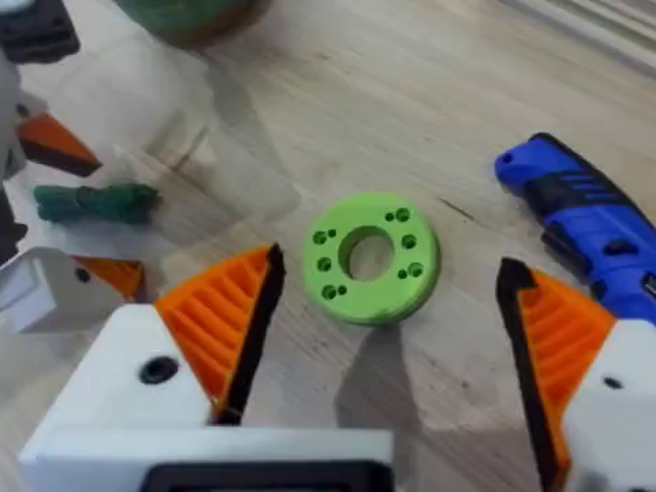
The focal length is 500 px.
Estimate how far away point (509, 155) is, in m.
0.309
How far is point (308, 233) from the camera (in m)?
0.336
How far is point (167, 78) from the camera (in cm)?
43.7
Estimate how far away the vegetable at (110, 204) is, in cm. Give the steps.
Actual span ≈ 9.4 cm
Edges: (37, 204), (157, 204)
Apparent span = 157 − 37 = 120 px
Depth = focal length × actual span / apparent span = 500 × 9.4 / 120 = 39.2 cm
